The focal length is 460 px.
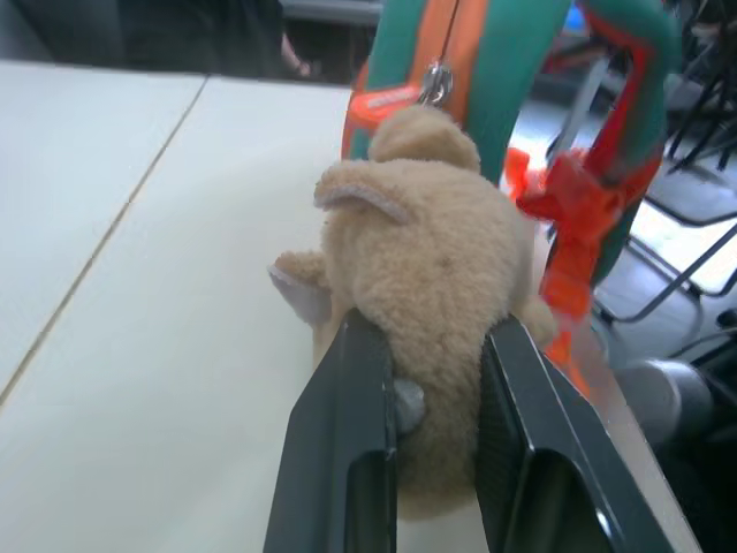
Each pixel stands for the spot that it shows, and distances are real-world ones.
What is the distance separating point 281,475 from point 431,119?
0.314 ft

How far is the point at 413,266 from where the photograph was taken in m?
0.08

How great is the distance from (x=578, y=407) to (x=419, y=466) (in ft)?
0.09

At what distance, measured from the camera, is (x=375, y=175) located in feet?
0.28

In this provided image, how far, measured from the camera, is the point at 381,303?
0.07 m

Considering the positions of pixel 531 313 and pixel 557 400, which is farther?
pixel 531 313

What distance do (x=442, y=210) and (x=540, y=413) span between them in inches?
1.54

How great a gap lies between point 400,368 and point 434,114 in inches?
3.18

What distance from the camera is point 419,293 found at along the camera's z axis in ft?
0.24

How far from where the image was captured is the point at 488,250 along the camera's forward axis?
80 millimetres

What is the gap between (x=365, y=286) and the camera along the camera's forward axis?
79 millimetres

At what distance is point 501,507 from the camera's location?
0.203 ft

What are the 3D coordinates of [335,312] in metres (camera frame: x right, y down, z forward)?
(-0.006, 0.007, 0.091)

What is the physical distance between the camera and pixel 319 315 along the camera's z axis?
0.11 m

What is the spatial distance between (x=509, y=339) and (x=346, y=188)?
39mm

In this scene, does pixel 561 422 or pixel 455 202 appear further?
pixel 455 202

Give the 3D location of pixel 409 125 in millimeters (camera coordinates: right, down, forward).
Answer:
(11, -41, 122)

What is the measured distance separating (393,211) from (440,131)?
0.152 ft

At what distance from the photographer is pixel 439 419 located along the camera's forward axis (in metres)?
0.07

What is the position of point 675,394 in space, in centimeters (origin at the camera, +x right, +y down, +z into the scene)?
(30.6, 11.6, 44.6)

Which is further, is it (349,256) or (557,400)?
(349,256)
